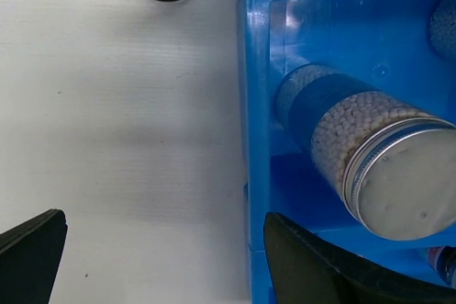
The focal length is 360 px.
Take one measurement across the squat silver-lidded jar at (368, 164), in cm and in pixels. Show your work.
Real size ≈ 6.0 cm
Endpoints: (348, 209), (398, 100)
Size in the image = √((398 − 348)² + (209 − 100)²) = 120 px
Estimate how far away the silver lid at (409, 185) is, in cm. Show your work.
Real size ≈ 5.7 cm
Endpoints: (409, 118), (409, 239)
Size in the image = 239 − 118 = 121 px
Distance = focal length × real size / size in the image = 360 × 5.7 / 121 = 17.0 cm
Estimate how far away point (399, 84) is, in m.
0.286
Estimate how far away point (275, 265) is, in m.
0.133
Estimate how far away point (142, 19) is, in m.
0.268
